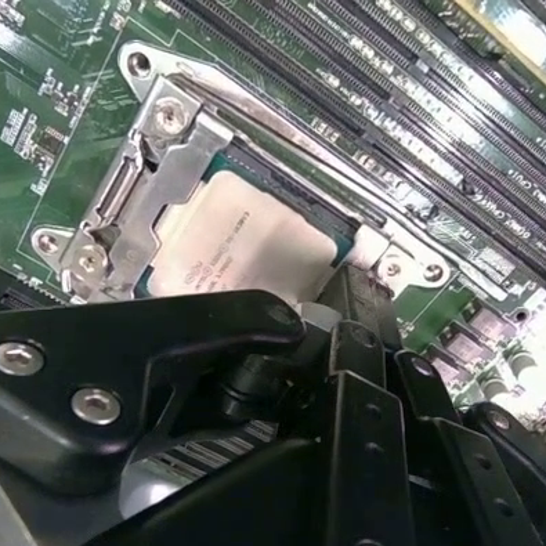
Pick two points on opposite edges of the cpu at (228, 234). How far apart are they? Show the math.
Physical size: about 4.7 cm
Edge pixels: (157, 232), (334, 239)
Size in the image = sqrt((334 - 157)^2 + (239 - 232)^2) = 177 px
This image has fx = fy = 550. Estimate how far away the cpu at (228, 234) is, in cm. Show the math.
Distance = focal length * physical size / size in the image = 550 * 4.7 / 177 = 14.6 cm
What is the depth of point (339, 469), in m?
0.075
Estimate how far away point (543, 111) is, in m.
0.136
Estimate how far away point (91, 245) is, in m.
0.150
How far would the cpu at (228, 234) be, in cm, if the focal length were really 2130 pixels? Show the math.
Distance = focal length * physical size / size in the image = 2130 * 4.7 / 177 = 56.6 cm
